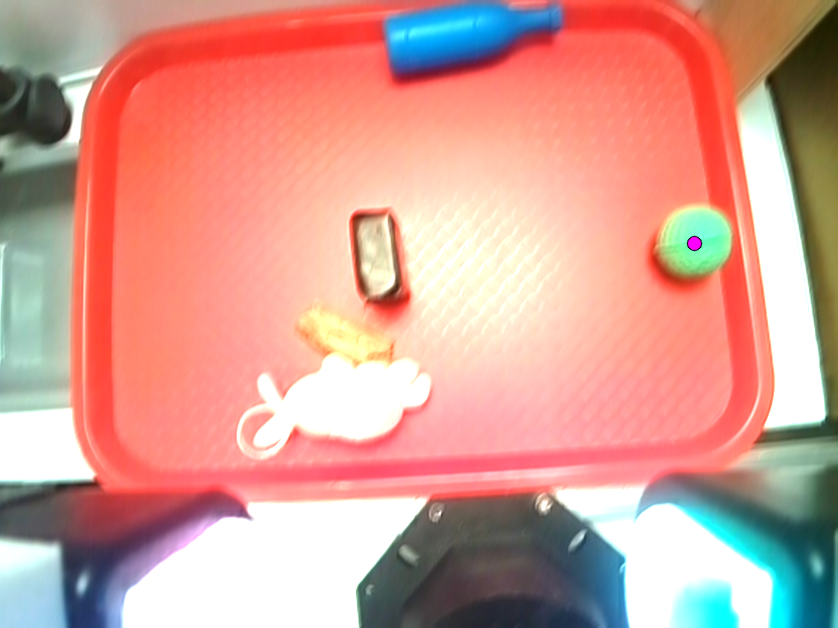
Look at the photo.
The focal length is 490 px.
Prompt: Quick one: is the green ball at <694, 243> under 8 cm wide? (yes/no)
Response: Yes

